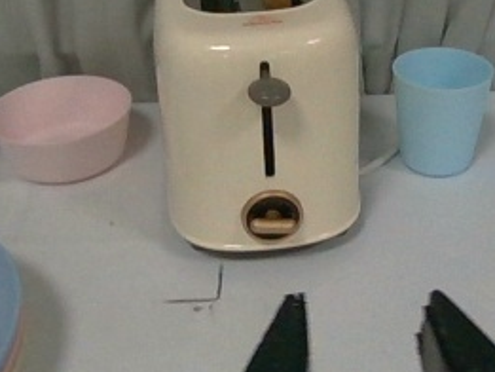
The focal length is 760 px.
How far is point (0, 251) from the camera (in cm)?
46.9
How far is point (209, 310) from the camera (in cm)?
48.1
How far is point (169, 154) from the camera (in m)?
0.498
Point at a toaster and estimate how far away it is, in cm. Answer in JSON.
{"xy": [258, 82], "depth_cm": 43.7}
